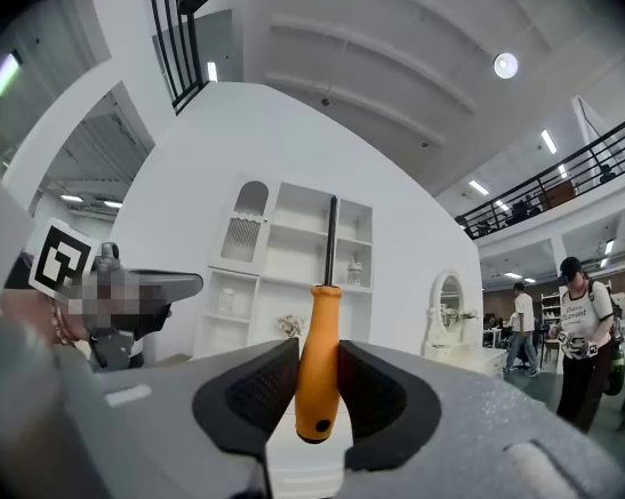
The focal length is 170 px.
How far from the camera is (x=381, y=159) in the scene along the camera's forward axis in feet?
5.547

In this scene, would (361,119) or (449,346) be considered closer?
(449,346)

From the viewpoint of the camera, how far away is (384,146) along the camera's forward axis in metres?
3.913

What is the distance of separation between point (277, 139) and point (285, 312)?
1447 millimetres

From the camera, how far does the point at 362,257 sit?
116.4 cm

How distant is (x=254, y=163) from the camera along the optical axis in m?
1.267

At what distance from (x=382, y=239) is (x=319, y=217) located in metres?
0.554

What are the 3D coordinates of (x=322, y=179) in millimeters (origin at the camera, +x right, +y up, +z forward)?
(84, 585, 1394)

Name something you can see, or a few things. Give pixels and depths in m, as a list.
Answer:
- screwdriver [319, 354]: 0.097 m

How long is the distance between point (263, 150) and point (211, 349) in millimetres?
1545

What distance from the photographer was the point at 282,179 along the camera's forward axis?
1081 millimetres

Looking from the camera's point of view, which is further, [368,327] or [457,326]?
[457,326]

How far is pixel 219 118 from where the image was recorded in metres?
1.339

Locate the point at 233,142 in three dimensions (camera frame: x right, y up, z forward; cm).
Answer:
(-67.4, 92.1, 128.4)

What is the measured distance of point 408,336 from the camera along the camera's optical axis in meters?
1.192

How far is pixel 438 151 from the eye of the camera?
12.860ft

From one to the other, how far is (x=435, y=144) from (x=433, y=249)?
14.400ft

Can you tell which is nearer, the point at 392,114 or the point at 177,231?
the point at 177,231
